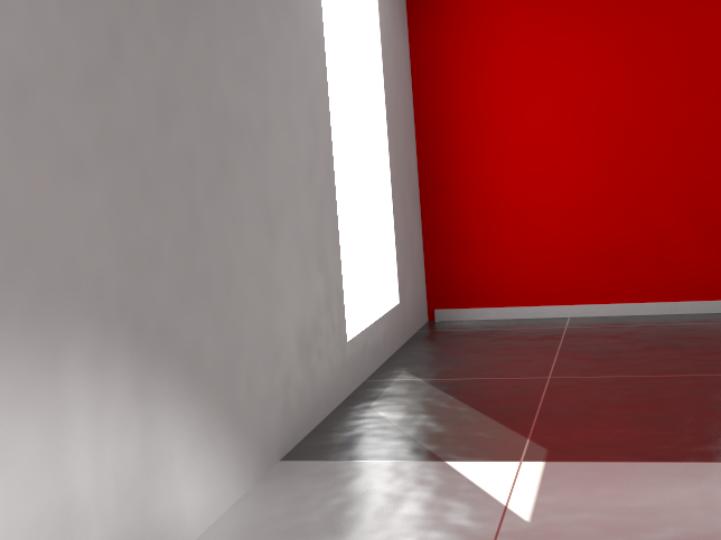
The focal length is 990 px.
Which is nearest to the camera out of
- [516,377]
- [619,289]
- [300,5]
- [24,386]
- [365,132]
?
[24,386]

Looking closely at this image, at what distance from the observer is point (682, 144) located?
23.5ft

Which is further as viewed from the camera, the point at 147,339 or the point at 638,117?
the point at 638,117

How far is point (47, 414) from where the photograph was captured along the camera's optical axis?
287cm

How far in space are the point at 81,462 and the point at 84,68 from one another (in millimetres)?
1199

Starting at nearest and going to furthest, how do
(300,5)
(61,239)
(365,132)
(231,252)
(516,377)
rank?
(61,239), (231,252), (300,5), (516,377), (365,132)

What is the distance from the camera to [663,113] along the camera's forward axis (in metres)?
7.16

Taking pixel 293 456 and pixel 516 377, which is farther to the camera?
pixel 516 377

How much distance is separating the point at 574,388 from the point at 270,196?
80.9 inches

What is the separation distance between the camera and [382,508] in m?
3.91

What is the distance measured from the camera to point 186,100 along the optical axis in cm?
379

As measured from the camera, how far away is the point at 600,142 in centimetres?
730

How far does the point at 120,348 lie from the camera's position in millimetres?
3269

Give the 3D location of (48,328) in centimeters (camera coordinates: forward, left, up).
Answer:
(289, 89, -16)

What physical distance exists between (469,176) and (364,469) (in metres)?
3.68

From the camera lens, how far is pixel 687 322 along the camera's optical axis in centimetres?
698

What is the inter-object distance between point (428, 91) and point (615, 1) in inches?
60.8

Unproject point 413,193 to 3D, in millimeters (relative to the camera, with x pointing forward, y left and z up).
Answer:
(7537, -406, 581)

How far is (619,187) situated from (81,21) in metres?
5.07

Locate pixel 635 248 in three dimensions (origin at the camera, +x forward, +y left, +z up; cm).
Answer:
(734, -206, 16)

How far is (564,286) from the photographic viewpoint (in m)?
7.53

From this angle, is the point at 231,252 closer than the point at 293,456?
Yes

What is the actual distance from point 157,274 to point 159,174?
36 centimetres
